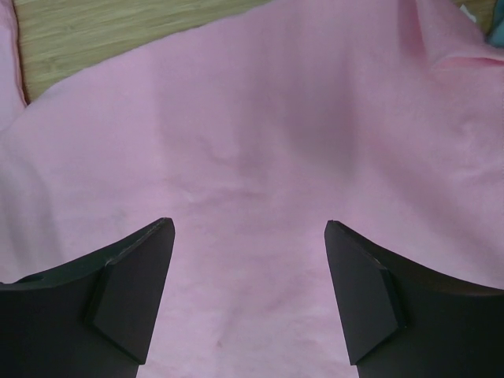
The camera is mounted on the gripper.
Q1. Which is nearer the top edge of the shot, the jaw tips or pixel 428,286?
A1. The jaw tips.

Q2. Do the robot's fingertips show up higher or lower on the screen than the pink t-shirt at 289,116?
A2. Lower.

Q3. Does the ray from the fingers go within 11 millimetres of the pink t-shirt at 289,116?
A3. No.

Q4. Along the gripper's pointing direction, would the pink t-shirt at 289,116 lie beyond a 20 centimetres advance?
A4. No.

